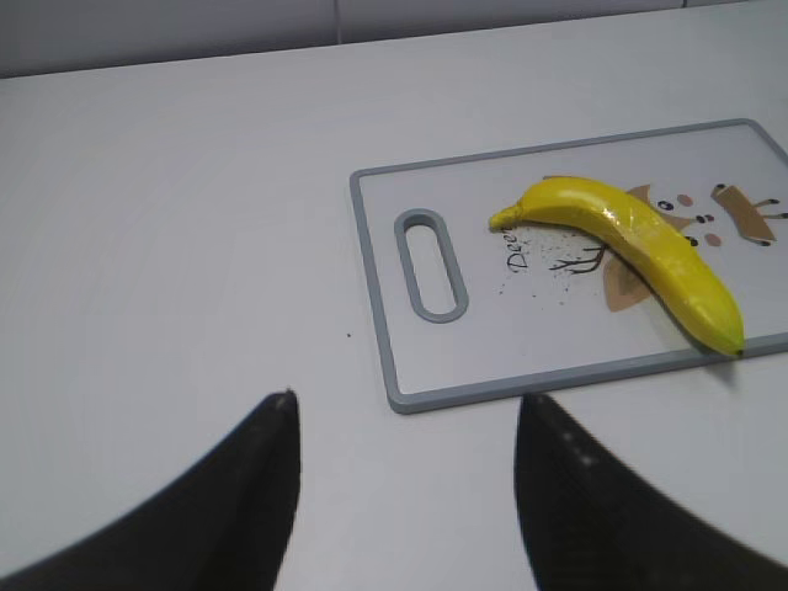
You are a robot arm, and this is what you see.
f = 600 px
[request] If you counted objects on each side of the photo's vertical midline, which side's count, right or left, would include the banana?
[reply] right
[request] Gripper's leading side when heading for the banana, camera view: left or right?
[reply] right
